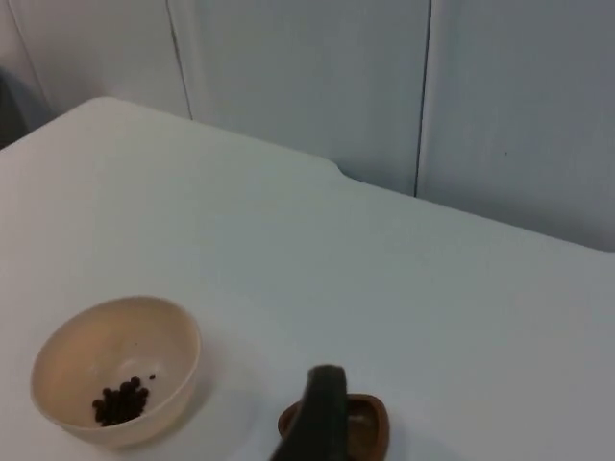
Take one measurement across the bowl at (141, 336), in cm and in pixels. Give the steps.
True span ≈ 14.1 cm
Edges: (35, 358), (195, 381)
Apparent span = sqrt((195 - 35)^2 + (381 - 358)^2) = 162 px
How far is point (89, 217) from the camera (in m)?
0.780
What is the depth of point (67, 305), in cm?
65.5
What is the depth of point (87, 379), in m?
0.550
